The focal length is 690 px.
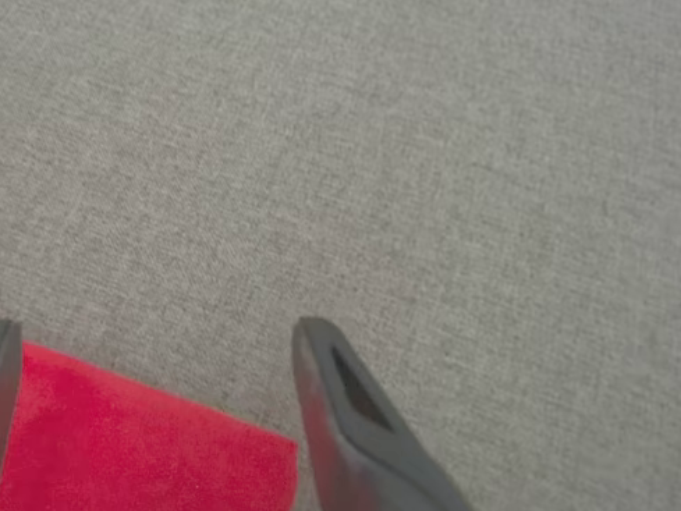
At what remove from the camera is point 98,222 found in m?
0.17

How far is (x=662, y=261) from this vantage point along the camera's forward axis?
0.19m

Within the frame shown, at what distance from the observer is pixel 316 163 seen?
188 mm

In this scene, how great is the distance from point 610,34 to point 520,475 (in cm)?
14.3

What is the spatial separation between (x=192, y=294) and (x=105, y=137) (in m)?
0.05

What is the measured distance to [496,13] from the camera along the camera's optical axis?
0.23 m

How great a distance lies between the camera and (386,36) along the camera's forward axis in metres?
0.22

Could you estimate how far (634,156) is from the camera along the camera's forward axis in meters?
0.21

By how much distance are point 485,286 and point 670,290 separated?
0.04 meters

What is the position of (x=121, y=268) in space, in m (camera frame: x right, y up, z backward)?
(-0.054, -0.003, -0.164)

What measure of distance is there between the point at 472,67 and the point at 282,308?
0.319ft

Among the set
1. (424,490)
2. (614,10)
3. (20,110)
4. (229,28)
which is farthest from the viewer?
(614,10)

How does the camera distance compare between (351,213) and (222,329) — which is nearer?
(222,329)

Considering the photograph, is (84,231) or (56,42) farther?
(56,42)

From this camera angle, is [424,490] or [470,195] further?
[470,195]

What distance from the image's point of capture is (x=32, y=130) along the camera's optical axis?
0.585 ft

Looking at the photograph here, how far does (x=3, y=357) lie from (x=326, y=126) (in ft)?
0.41

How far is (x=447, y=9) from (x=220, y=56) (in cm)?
7.3

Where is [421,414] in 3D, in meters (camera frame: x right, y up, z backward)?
(0.017, -0.035, -0.160)

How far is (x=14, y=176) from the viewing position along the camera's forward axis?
17.1 centimetres

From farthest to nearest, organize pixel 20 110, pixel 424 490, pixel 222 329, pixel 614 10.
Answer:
pixel 614 10, pixel 20 110, pixel 222 329, pixel 424 490

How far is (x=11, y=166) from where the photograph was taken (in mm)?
172

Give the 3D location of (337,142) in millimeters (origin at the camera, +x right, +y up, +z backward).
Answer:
(-1, 31, -192)
